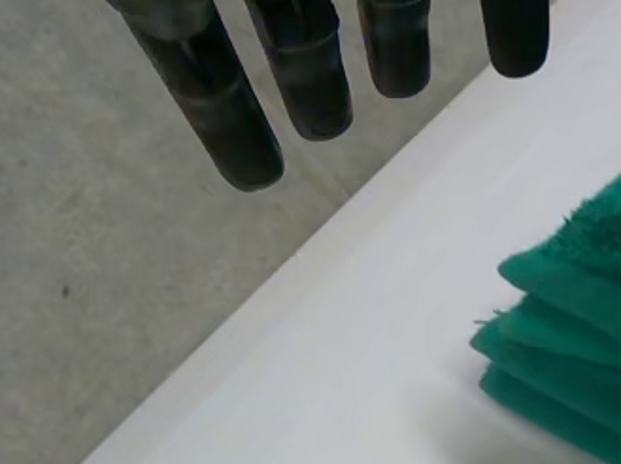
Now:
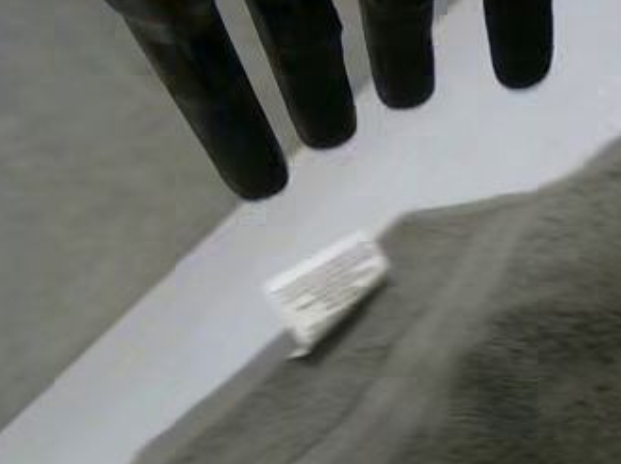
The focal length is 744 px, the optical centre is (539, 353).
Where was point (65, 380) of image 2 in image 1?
[185, 368]
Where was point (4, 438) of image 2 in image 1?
[134, 418]
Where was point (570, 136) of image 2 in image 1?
[610, 151]
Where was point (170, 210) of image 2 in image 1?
[281, 211]
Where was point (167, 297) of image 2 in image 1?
[270, 294]
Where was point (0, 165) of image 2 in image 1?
[134, 173]
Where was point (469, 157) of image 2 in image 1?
[522, 169]
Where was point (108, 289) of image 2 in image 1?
[225, 285]
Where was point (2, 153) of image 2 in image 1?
[135, 163]
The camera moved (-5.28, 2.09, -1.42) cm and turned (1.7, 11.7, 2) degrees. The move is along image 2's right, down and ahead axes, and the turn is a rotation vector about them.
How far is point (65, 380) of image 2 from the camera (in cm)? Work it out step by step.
In image 1: (185, 368)
Lens distortion: too large to triangulate
Estimated depth ~ 54.1 cm
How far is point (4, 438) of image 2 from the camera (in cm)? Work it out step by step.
In image 1: (134, 418)
Lens distortion: too large to triangulate
Estimated depth ~ 52.2 cm
